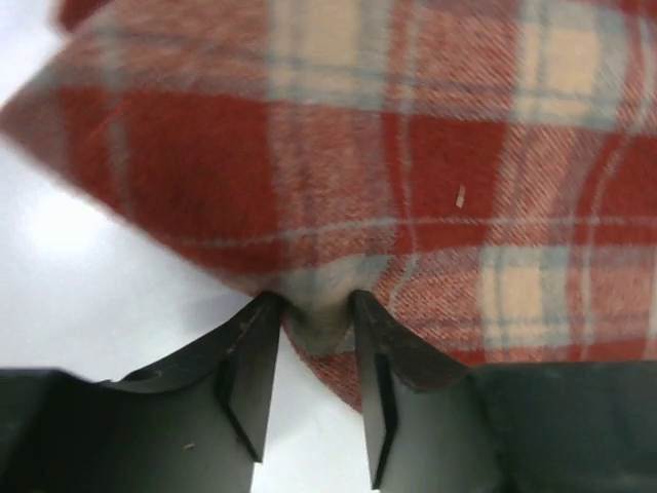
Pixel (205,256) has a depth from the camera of 136 mm.
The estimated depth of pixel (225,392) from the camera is 79 mm.
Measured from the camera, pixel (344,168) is 139 mm away.
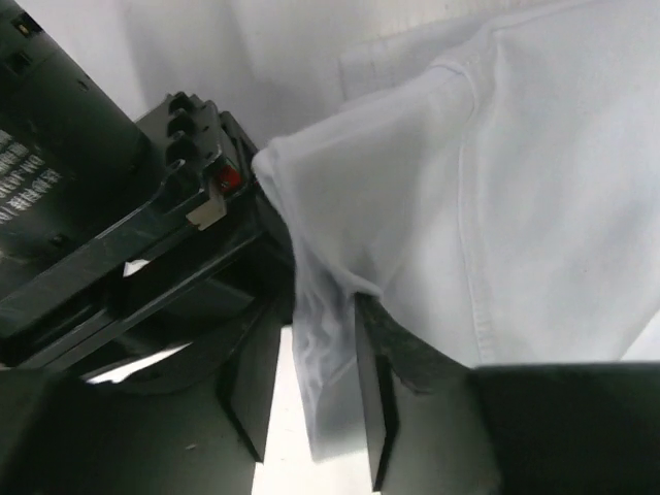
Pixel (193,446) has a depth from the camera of 62 mm.
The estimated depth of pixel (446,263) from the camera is 177 mm.
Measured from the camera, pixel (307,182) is 140 mm away.
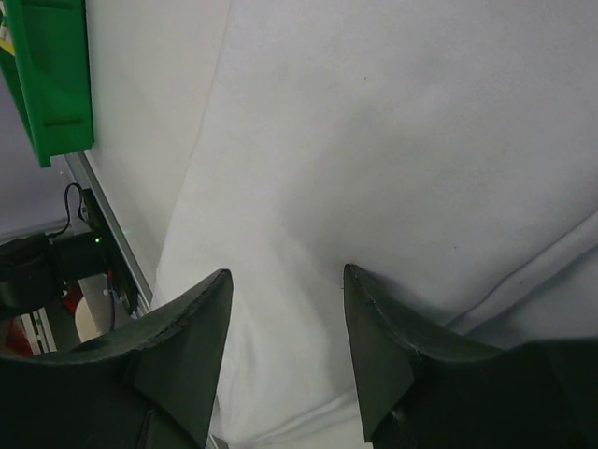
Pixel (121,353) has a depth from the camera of 65 mm.
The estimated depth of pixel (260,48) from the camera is 153 mm.
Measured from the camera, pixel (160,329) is 84 mm away.
